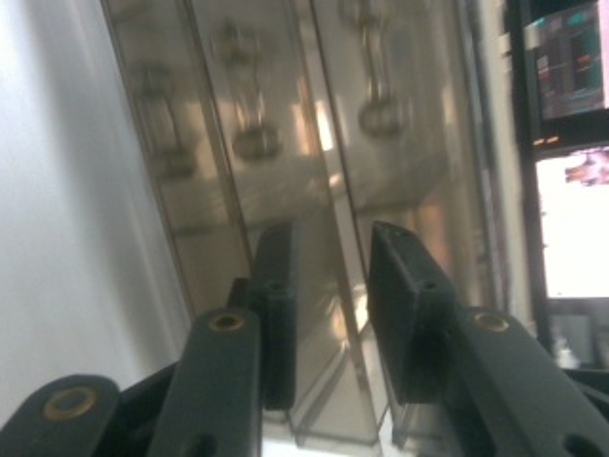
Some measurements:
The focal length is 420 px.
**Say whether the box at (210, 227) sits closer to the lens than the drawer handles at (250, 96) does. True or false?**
False

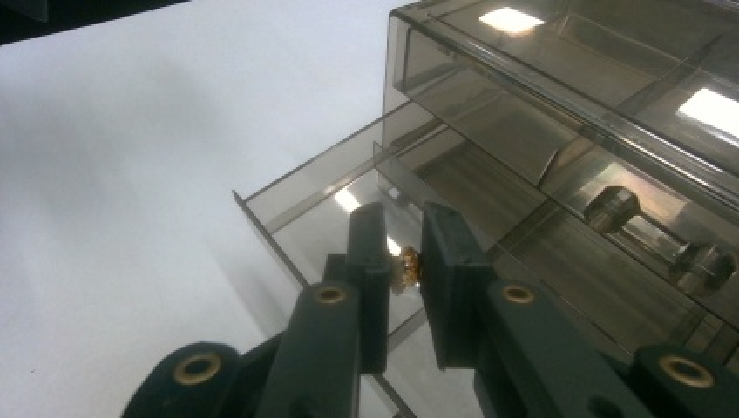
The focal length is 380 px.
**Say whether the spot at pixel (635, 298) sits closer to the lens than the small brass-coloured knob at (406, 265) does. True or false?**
False

